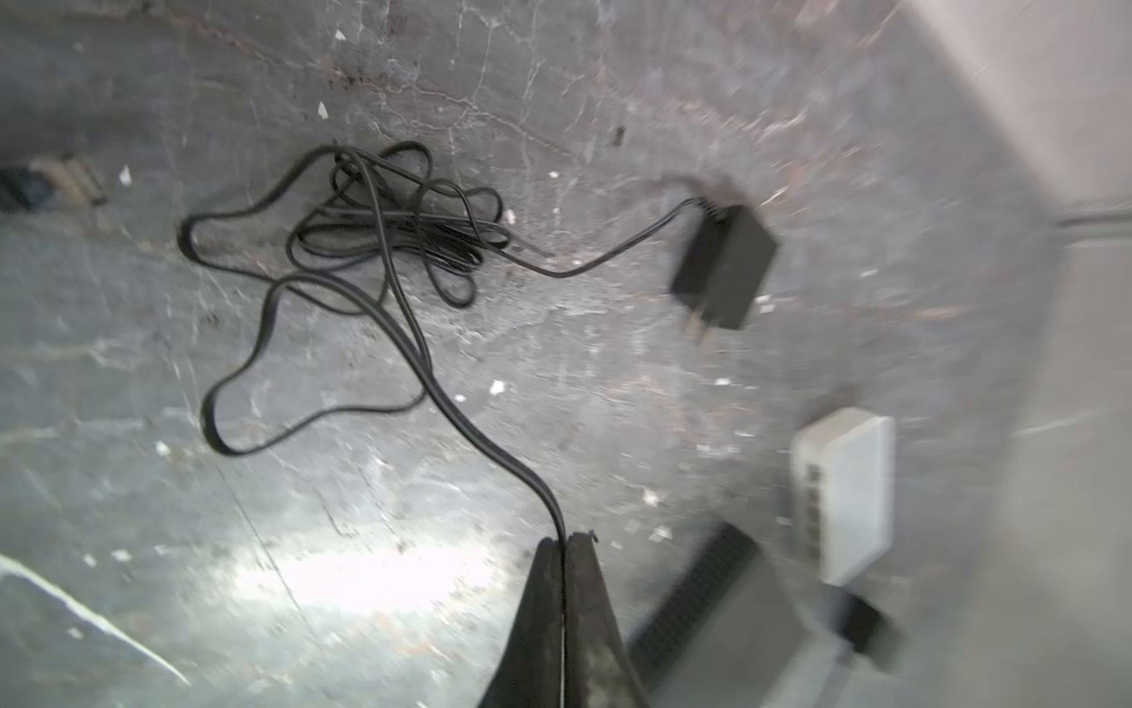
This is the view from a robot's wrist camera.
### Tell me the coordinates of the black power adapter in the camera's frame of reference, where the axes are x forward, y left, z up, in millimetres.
(190, -76, 30)

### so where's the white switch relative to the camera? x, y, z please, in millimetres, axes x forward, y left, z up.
(270, -193, -99)

